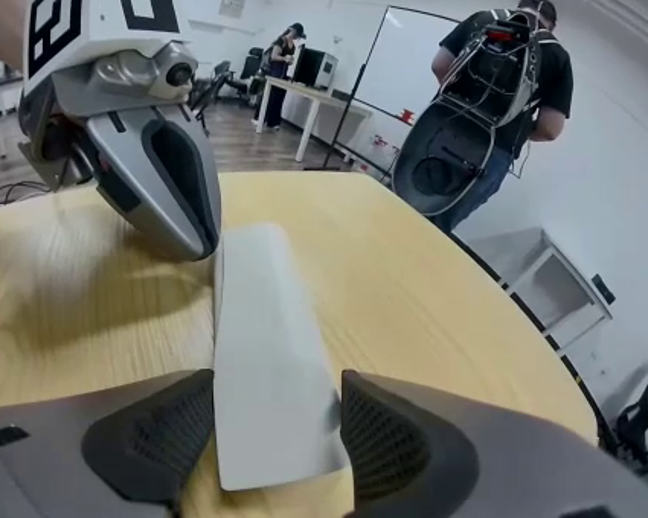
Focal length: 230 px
deeper of the spot at pixel <243, 92> and the spot at pixel <174, 227>: The spot at pixel <243, 92>.
distance the spot at pixel <377, 197> to the spot at pixel <331, 116>: 11.0 ft.
the spot at pixel <107, 110> distance to camera: 0.3 ft.
greater camera distance (the spot at pixel <377, 197>, the spot at pixel <331, 116>): The spot at pixel <331, 116>.
depth of the spot at pixel <304, 76>: 8.4 ft.
range the spot at pixel <304, 76> to the spot at pixel <224, 131>: 4.2 ft.
distance from the spot at pixel <107, 110> to the spot at pixel <174, 227>: 0.3 ft.
the spot at pixel <224, 131> depth estimate: 8.4 ft.
